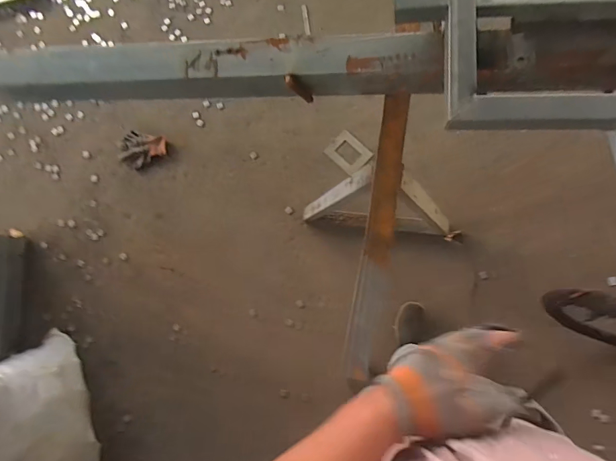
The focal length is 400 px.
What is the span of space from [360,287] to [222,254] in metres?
0.79

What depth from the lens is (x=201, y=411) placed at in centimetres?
138.2

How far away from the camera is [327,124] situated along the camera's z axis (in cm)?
138.7

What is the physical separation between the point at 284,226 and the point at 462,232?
1.974 ft

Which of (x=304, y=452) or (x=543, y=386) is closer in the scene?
(x=304, y=452)

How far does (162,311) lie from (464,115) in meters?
1.15

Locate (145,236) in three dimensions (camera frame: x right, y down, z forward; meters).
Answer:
(-0.572, 0.020, 1.425)

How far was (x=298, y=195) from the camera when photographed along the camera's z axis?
55.46 inches

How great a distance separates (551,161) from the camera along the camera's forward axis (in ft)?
4.04

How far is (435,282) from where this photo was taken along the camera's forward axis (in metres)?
1.35

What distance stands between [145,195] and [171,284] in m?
0.34

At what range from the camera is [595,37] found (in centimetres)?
65.4

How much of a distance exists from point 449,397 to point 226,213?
3.725 feet

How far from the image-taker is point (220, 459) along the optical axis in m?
1.34

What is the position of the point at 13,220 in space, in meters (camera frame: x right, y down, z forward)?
(-1.057, -0.035, 1.451)

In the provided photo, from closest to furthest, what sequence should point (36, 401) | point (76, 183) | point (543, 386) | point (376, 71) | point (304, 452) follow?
point (304, 452) → point (376, 71) → point (36, 401) → point (543, 386) → point (76, 183)

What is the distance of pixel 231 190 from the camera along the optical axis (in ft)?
4.68

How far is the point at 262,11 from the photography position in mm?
1506

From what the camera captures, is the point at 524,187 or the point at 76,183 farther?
the point at 76,183

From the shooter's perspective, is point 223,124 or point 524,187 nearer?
point 524,187

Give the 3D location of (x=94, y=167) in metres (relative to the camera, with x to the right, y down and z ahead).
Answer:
(-0.763, -0.224, 1.442)

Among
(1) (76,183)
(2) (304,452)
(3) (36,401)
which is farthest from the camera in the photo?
(1) (76,183)

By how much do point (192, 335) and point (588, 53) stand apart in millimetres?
1287
